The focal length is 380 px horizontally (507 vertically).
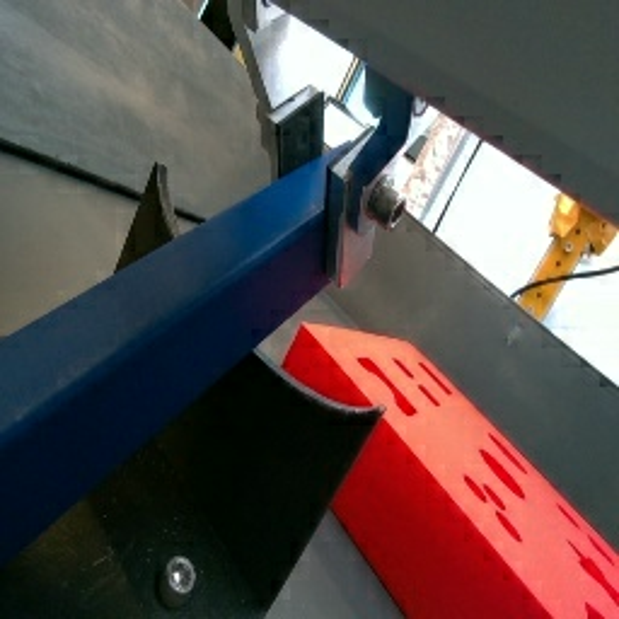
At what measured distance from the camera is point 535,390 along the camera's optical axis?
1.537ft

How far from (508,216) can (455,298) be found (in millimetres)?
240

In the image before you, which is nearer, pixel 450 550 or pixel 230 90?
pixel 450 550

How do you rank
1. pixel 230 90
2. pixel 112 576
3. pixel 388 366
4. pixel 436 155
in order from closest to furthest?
pixel 112 576
pixel 388 366
pixel 230 90
pixel 436 155

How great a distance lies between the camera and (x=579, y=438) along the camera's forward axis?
0.445 m

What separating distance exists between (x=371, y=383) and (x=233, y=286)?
0.443ft

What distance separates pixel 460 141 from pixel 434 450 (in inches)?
19.15

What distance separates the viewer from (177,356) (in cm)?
10.1

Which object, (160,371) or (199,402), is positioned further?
(199,402)

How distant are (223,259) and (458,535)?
5.68 inches

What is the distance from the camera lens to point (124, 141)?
1.143 feet

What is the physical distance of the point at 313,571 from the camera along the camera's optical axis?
0.167 meters

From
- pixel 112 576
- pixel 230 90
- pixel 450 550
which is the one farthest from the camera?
pixel 230 90

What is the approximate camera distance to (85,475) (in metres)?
0.092

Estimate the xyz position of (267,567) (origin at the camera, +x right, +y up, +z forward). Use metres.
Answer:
(-0.012, -0.067, 0.130)

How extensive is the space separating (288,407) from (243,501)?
3.3cm

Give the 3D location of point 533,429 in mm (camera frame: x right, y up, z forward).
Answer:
(285, -111, 461)

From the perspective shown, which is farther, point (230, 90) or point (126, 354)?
point (230, 90)

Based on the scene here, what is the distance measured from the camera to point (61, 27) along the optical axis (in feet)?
1.009

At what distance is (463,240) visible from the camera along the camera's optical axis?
2.227 feet

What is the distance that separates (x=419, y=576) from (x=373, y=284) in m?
0.398

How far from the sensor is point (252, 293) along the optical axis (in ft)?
0.380

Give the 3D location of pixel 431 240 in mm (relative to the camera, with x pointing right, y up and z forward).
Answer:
(185, 74, 540)
